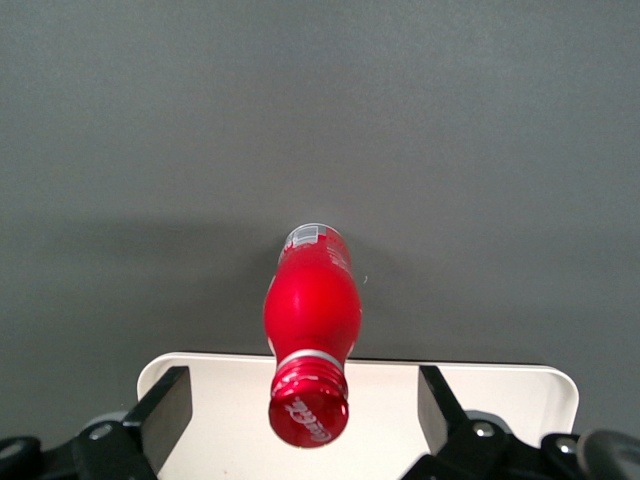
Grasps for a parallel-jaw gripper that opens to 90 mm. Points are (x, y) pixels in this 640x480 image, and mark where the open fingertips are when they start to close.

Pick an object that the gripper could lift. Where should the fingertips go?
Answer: [[245, 344], [372, 342]]

